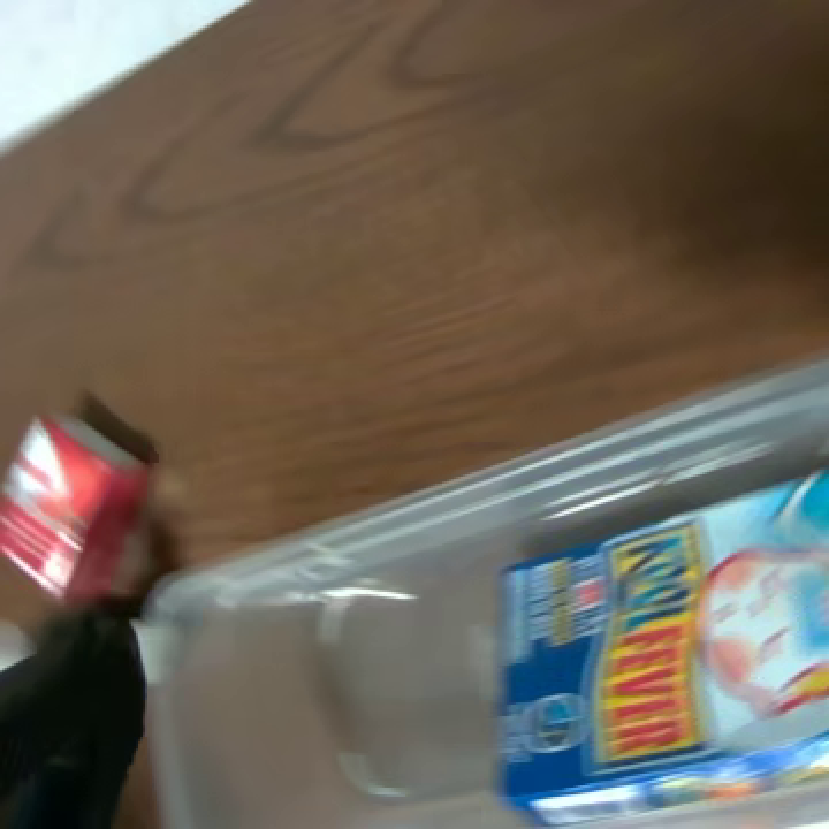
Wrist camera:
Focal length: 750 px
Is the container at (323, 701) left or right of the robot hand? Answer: Hmm, left.
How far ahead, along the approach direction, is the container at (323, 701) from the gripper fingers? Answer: 214 millimetres from the fingertips.
